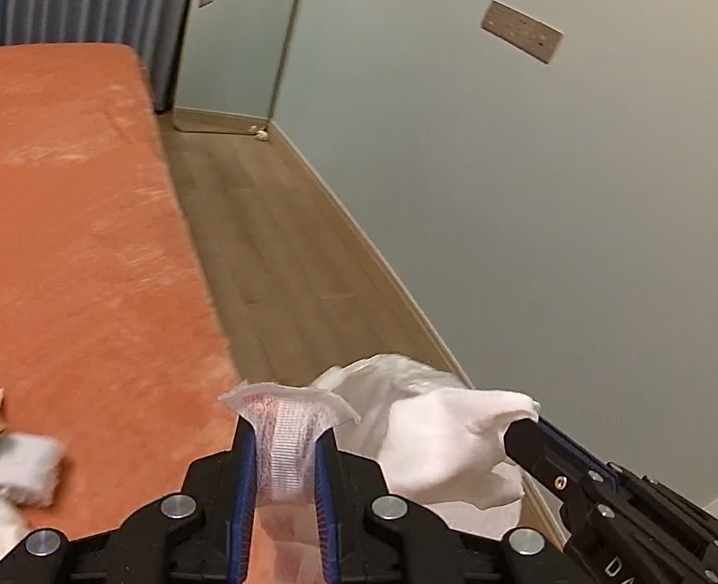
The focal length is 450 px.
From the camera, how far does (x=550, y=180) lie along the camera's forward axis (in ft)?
3.25

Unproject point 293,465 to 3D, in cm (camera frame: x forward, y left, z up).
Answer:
(10.8, 1.6, -4.4)

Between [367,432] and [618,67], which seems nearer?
[367,432]

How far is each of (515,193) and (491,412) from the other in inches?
39.34

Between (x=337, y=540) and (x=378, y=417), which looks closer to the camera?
(x=337, y=540)

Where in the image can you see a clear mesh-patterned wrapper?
[288,457]

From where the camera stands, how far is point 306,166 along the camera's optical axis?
6.122 ft

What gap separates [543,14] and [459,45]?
297 mm

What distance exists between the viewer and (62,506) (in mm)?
272

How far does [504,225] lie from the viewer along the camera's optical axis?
1117 millimetres

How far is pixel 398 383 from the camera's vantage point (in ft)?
1.65

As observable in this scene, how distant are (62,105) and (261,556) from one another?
0.93m

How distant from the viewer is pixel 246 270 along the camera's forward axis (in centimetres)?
132.9

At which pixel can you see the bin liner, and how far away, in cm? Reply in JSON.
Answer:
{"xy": [368, 393], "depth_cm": 50.2}

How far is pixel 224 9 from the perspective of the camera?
1.66 m

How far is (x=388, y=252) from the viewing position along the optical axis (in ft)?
4.94

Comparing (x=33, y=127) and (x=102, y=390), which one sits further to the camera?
(x=33, y=127)

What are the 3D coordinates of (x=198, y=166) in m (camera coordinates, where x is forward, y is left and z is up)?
(1.669, 0.633, 0.510)

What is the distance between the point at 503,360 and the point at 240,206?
1039 millimetres
